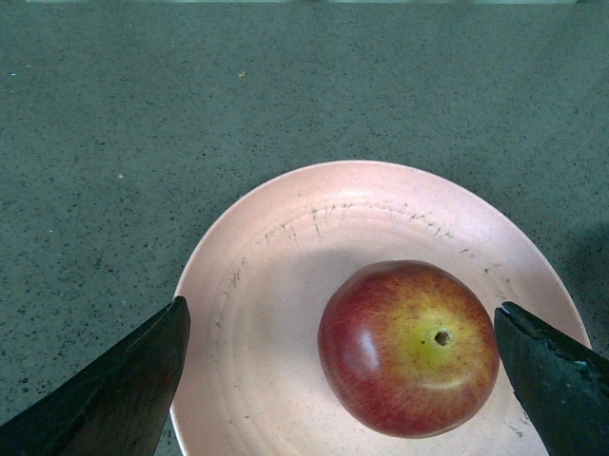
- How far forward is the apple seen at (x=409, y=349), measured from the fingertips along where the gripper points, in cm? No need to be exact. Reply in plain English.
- In the gripper's forward direction, the gap from the tips to the apple seen at (x=409, y=349) measures 3 centimeters.
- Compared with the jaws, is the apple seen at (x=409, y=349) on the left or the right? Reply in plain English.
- The lateral correction needed for the apple seen at (x=409, y=349) is to the right.
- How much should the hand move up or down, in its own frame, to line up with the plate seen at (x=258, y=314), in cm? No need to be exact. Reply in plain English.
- The TCP, moving up or down in gripper coordinates to center on the plate seen at (x=258, y=314), needs to go 8 centimeters down.
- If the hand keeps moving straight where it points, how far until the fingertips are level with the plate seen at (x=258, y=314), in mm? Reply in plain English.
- The forward distance from the fingertips along the gripper's axis to the plate seen at (x=258, y=314) is 88 millimeters.
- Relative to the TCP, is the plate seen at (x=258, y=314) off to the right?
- no
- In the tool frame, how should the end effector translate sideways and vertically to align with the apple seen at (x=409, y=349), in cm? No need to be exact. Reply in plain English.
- Aligning the claw with the apple seen at (x=409, y=349) in the end effector's frame takes 3 centimeters right and 4 centimeters down.
